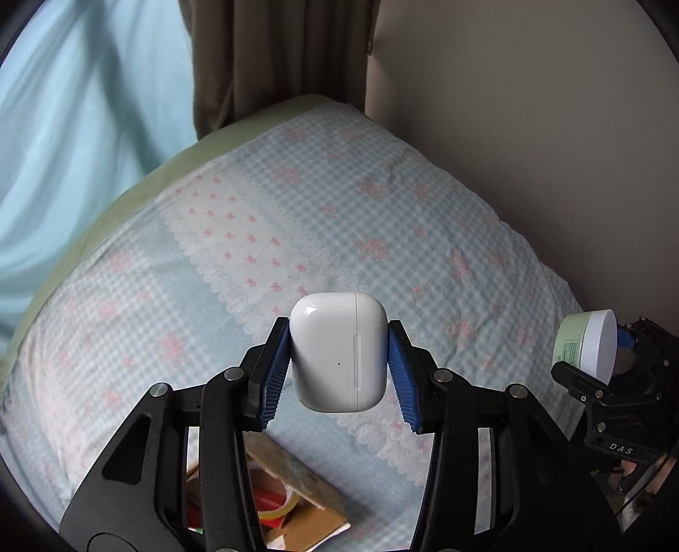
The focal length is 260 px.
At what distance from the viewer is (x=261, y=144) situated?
48.3cm

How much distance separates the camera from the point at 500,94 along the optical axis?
42.2 centimetres

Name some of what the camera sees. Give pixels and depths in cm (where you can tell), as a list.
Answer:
- white earbud case [338, 353]: 9.9 cm
- jar [588, 344]

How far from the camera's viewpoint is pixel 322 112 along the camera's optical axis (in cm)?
55.0

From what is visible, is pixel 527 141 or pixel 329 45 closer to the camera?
pixel 527 141

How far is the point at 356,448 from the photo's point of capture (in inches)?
11.86

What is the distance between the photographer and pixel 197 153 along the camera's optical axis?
1.543 feet

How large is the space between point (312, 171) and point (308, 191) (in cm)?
4.8

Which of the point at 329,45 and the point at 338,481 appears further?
the point at 329,45

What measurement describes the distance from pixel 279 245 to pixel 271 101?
1.432ft

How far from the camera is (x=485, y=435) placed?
0.995 feet

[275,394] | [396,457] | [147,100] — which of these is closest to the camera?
[275,394]

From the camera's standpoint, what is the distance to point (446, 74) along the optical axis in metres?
0.485

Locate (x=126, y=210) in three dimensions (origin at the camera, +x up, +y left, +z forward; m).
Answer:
(0.102, 0.437, 0.396)

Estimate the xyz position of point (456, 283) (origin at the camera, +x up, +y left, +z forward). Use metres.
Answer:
(-0.038, -0.198, 0.414)

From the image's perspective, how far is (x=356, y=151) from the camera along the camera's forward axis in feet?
1.675

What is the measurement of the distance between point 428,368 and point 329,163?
1.532 ft

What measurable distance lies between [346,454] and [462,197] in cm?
52.6
